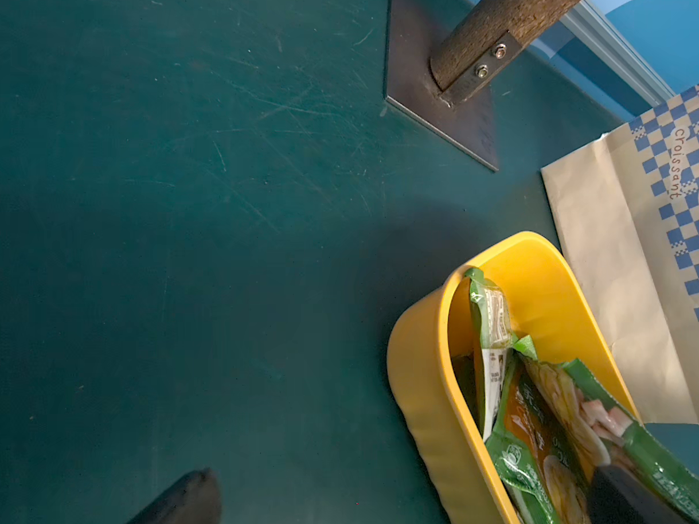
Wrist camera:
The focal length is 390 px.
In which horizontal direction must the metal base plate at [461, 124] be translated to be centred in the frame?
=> left
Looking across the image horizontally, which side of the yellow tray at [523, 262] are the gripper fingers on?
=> left
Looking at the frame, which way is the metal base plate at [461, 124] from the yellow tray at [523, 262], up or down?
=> up
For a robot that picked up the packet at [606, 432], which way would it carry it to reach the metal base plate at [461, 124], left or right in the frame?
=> left
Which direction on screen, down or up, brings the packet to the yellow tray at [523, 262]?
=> up
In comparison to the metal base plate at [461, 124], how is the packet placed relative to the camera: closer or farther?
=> closer
